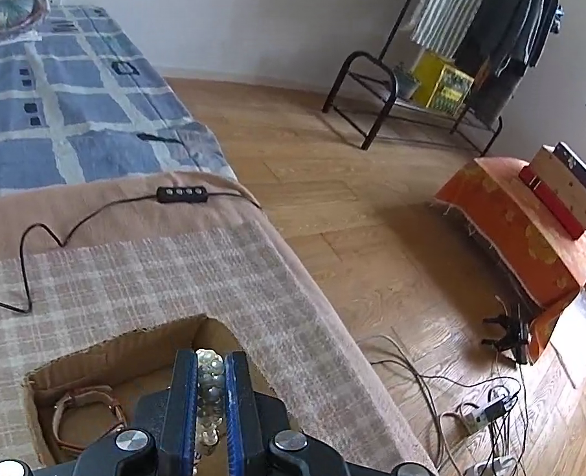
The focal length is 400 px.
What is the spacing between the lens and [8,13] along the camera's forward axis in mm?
639

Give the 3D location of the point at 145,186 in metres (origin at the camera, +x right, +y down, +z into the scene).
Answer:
(-0.190, -0.070, 0.493)

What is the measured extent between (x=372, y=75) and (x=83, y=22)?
1461mm

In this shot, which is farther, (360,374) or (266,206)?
(266,206)

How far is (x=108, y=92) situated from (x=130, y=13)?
0.826 m

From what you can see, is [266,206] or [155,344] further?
[266,206]

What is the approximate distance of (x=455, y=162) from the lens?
2.318 m

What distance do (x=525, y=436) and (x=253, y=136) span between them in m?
1.372

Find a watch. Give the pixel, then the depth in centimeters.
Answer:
[84, 413], 26.2 centimeters

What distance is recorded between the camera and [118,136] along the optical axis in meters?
0.577

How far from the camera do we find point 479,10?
1.682 metres

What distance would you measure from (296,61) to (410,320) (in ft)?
4.570

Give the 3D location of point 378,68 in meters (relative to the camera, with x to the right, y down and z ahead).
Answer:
(0.480, -0.878, 1.938)

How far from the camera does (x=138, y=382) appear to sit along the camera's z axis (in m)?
0.306

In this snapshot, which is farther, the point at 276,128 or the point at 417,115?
the point at 417,115

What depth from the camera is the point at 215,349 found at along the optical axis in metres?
0.327

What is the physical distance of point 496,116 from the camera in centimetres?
217.3

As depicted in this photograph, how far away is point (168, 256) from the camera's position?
0.426m
